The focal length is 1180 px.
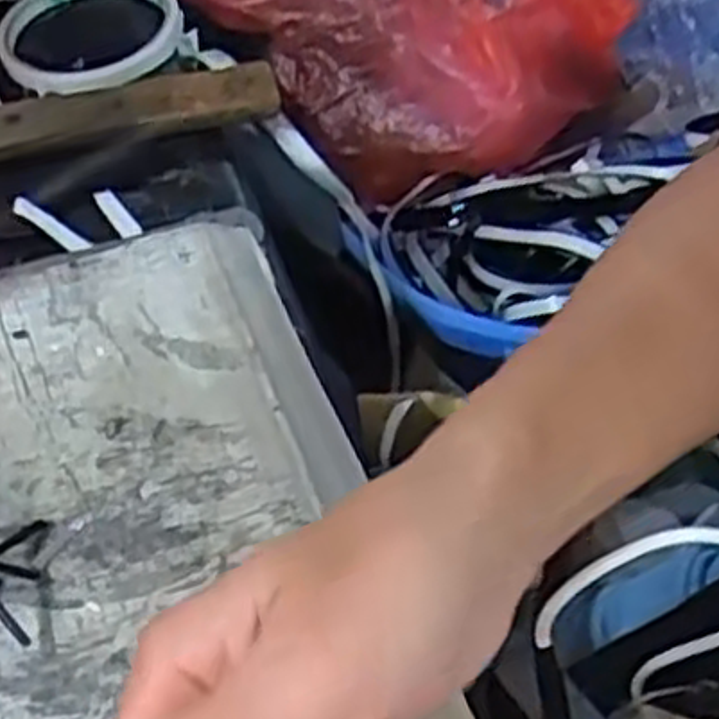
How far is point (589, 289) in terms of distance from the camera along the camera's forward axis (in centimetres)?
34.5

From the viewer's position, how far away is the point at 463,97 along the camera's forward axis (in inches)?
27.67

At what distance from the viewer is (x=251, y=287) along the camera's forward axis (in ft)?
1.389

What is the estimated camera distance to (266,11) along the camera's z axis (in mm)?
706

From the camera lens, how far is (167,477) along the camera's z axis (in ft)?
1.200

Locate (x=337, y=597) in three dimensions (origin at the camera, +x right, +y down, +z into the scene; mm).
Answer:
(-4, 47, 234)

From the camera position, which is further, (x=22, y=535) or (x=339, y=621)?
(x=22, y=535)

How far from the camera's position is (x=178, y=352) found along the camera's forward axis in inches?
15.74

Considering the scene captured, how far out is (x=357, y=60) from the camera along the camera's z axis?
703 millimetres

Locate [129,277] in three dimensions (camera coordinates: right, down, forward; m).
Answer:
(-0.082, -0.030, 0.424)

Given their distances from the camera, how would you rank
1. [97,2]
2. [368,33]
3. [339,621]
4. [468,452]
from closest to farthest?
[339,621] → [468,452] → [97,2] → [368,33]

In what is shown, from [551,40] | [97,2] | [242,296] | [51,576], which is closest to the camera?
[51,576]

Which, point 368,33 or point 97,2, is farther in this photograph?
point 368,33

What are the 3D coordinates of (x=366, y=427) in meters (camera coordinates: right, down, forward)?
(0.003, 0.028, 0.489)

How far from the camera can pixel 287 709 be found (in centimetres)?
22.4

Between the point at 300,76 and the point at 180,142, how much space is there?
230mm

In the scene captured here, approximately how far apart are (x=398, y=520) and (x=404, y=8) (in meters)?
0.518

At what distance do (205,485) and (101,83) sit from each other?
0.247m

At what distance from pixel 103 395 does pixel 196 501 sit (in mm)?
54

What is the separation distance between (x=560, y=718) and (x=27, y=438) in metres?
0.185

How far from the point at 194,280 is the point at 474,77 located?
324 millimetres

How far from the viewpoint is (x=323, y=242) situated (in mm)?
517
